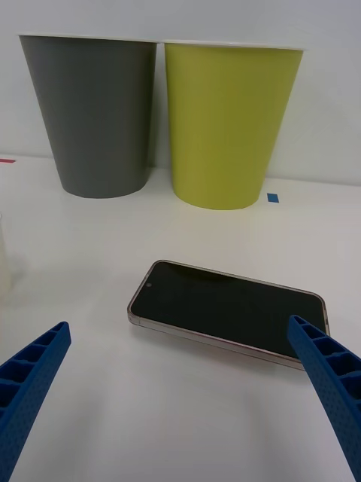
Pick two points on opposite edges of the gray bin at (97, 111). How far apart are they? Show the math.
Physical span ~ 22.7 cm
Edges: (80, 195), (88, 39)
Span in pixels = sqrt((88 - 80)**2 + (195 - 39)**2) = 156 px
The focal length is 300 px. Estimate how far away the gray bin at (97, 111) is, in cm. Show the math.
Distance from the camera = focal length * physical span / span in pixels = 300 * 22.7 / 156 = 43.7 cm
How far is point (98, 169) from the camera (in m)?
0.473
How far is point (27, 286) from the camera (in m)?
0.315
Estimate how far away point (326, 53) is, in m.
0.484
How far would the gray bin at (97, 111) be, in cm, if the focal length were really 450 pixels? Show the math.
Distance from the camera = focal length * physical span / span in pixels = 450 * 22.7 / 156 = 65.5 cm
